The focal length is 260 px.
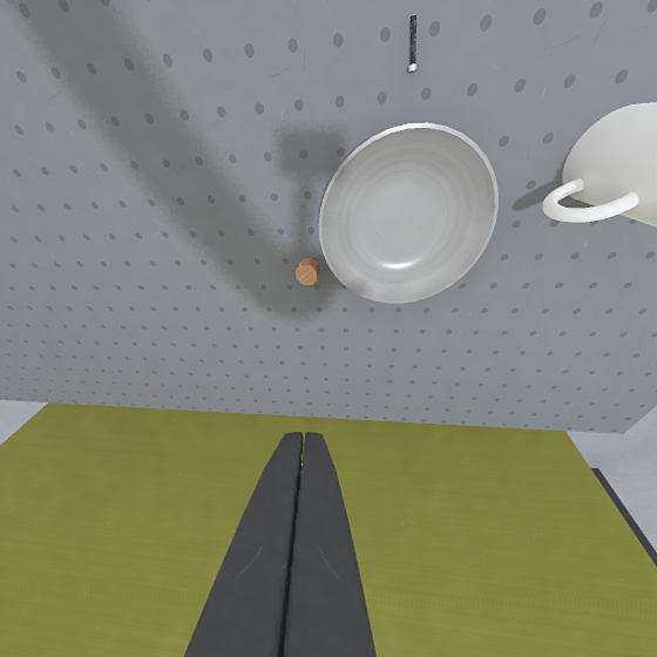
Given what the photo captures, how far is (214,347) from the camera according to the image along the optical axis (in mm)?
434

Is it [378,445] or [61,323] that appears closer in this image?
[61,323]

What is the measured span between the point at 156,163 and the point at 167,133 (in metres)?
0.03

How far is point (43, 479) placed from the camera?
1.946 ft

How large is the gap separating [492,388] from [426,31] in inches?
17.50

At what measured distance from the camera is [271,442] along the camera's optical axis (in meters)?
0.63

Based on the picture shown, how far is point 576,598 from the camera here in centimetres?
39.9

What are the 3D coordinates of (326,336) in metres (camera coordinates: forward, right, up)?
(0.393, -0.003, -0.012)

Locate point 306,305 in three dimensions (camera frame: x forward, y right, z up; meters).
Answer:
(0.362, -0.030, 0.032)

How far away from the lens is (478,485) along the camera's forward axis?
20.87 inches

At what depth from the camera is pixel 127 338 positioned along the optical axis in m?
0.44

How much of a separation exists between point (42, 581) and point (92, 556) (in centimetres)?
7.3

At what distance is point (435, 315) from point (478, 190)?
0.16 meters

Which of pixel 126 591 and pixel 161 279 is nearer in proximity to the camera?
pixel 161 279

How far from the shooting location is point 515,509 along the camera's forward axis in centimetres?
49.3

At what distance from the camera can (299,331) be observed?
0.39 meters

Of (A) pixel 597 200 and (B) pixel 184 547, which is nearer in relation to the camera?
(A) pixel 597 200

